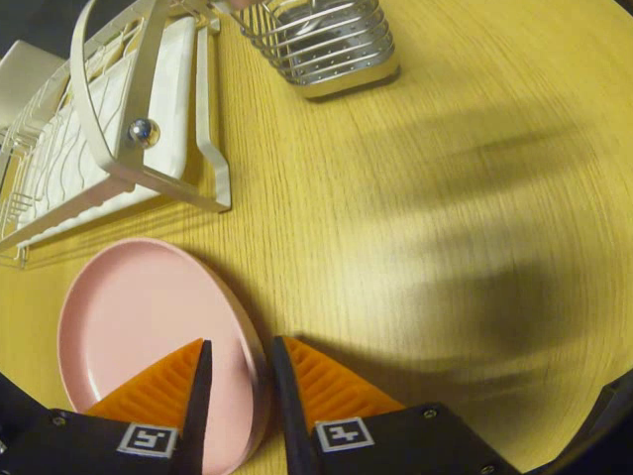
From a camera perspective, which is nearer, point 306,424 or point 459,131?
point 306,424

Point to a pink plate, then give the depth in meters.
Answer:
(143, 332), 0.193 meters

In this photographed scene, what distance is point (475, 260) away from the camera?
135mm

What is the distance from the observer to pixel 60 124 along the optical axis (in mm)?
339

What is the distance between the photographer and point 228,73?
240mm

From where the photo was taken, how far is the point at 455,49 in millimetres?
164

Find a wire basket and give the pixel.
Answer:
[320,34]

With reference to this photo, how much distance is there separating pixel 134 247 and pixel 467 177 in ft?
0.68

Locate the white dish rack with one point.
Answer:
[112, 133]

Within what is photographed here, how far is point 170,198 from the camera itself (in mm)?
229

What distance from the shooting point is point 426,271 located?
0.472 ft

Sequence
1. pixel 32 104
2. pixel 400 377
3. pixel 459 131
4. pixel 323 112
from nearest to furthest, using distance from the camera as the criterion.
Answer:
1. pixel 400 377
2. pixel 459 131
3. pixel 323 112
4. pixel 32 104

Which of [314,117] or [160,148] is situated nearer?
[314,117]

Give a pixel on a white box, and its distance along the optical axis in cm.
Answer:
[12, 92], 29.6 cm

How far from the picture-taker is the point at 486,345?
123 millimetres

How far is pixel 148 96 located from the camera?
0.475 feet

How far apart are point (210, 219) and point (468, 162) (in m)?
0.16

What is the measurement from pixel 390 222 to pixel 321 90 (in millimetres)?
100

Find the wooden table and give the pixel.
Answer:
(488,174)

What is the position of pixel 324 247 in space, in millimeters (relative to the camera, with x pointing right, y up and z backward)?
(4, -6, -168)

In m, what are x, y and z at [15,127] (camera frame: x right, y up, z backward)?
(-0.472, 0.201, -0.322)
